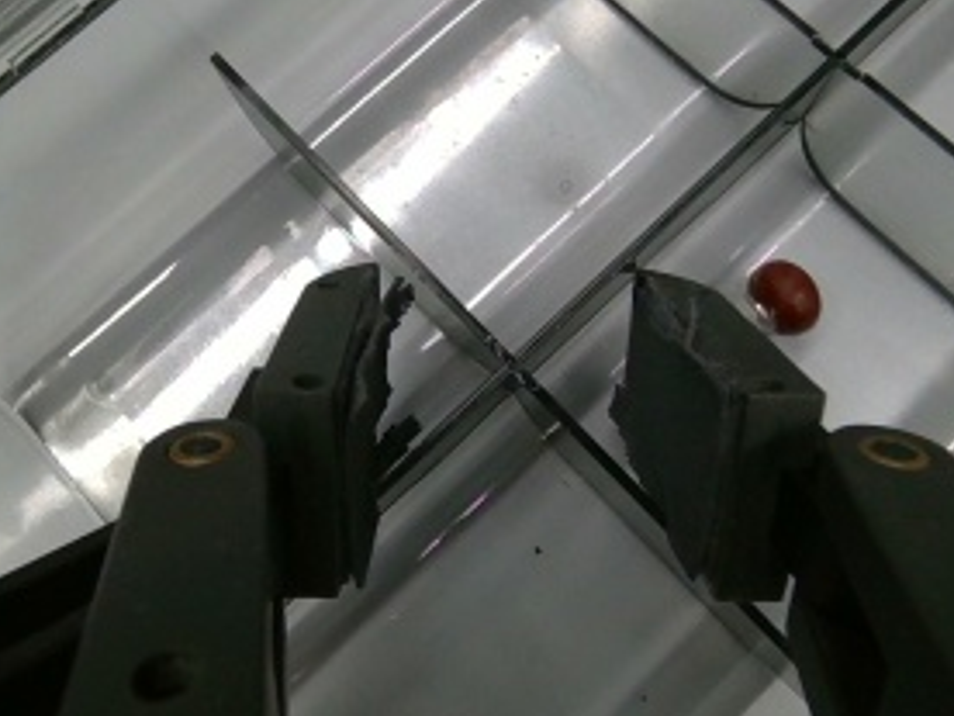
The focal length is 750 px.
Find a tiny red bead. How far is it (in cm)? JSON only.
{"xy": [779, 285], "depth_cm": 10.5}
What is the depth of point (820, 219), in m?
0.12
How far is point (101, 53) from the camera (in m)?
0.13
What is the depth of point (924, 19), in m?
0.12
